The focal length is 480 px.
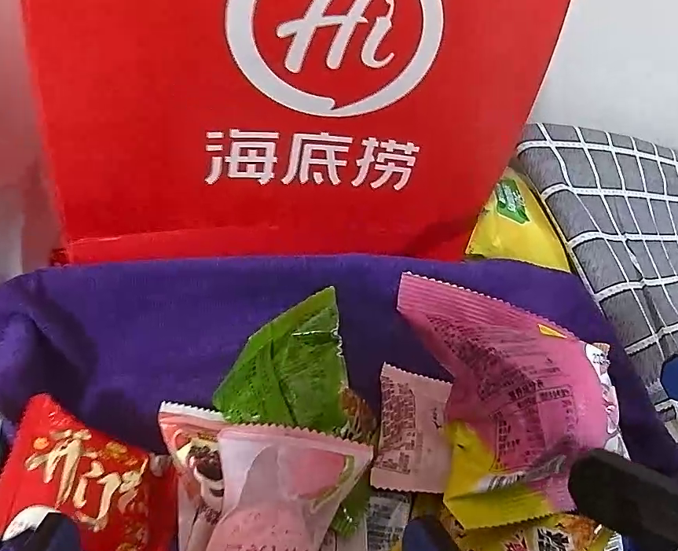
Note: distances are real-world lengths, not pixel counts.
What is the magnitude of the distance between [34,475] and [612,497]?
174 millimetres

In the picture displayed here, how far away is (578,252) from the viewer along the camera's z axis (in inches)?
11.95

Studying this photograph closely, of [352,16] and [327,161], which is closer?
[352,16]

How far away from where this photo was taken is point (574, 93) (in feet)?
1.210

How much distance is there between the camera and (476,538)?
147mm

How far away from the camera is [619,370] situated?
26.1 cm

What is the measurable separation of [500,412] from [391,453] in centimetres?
5.2

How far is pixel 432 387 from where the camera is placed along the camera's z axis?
9.19 inches

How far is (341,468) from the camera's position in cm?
14.5

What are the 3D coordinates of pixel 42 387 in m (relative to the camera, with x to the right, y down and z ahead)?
(-0.119, 0.041, 0.164)

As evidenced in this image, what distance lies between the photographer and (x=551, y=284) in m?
0.293

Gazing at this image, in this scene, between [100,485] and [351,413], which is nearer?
[100,485]

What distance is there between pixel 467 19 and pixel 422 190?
9.2 cm

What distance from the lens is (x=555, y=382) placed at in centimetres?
15.6

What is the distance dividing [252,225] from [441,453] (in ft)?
0.436

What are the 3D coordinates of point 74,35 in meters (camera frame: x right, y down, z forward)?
(-0.084, -0.091, 0.137)

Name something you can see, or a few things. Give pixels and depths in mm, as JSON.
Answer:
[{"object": "large pink snack bag", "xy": [509, 389], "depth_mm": 162}, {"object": "purple towel", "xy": [108, 334], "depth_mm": 208}, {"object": "green packet", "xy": [289, 365], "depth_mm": 175}, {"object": "tall red paper bag", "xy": [305, 43], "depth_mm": 171}, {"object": "pale pink peach candy packet", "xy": [281, 538], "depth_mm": 128}, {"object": "red packet", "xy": [85, 491], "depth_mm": 131}]

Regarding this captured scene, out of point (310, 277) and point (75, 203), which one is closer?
point (75, 203)
